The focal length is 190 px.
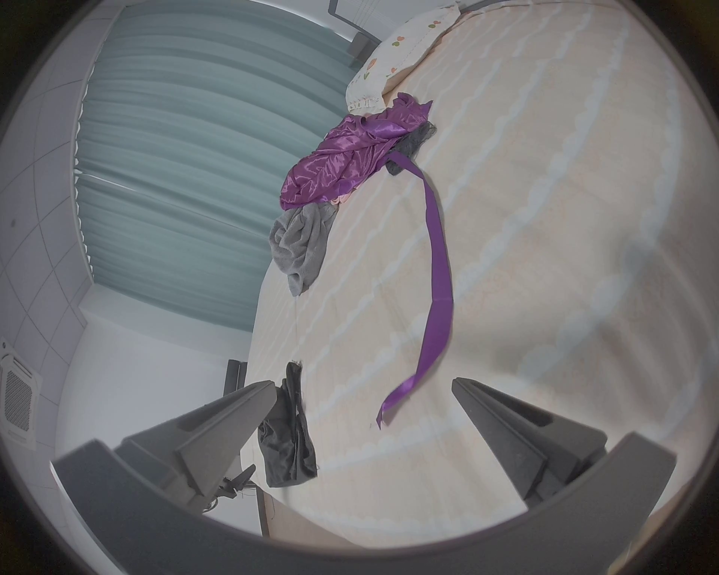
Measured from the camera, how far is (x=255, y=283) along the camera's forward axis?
1.99 metres

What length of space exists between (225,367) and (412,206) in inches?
114.22

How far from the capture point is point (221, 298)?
2.04 m

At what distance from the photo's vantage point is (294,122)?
41.88 inches

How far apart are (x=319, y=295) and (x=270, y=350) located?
38.0 centimetres

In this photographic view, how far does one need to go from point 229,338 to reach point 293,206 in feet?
8.84

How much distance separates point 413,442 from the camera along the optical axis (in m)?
0.12

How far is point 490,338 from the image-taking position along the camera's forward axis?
10.8 cm

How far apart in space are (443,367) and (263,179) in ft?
5.52

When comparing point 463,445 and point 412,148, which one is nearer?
point 463,445

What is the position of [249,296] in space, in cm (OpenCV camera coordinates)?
(-129.8, 10.2, 210.8)

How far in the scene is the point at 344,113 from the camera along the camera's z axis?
3.557 feet

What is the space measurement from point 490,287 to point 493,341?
3.7 centimetres

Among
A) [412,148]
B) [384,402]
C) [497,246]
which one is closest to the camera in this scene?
[497,246]

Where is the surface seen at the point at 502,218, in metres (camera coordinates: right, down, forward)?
(0.106, -0.052, 0.119)

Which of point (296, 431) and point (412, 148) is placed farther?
point (296, 431)

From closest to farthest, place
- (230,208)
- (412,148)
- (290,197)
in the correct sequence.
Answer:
1. (412,148)
2. (290,197)
3. (230,208)

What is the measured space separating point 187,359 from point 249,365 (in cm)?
183.4

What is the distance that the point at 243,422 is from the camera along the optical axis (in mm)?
60

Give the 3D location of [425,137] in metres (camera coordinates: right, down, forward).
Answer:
(0.091, -0.207, 0.218)

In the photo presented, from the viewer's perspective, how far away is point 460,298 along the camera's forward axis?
135mm

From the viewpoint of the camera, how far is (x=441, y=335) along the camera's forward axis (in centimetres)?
13.5

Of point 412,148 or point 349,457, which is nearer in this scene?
point 349,457
